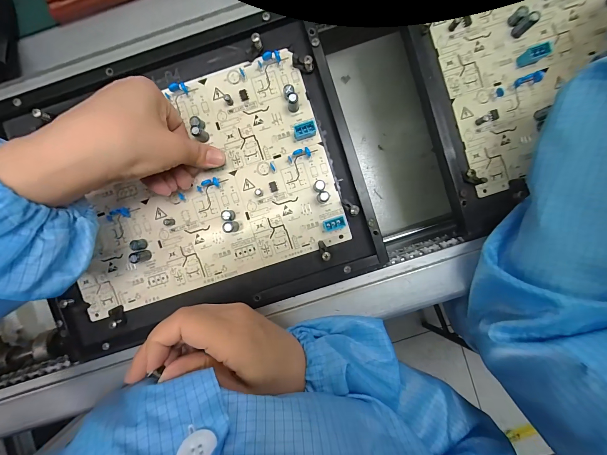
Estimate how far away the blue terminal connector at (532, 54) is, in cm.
24.5
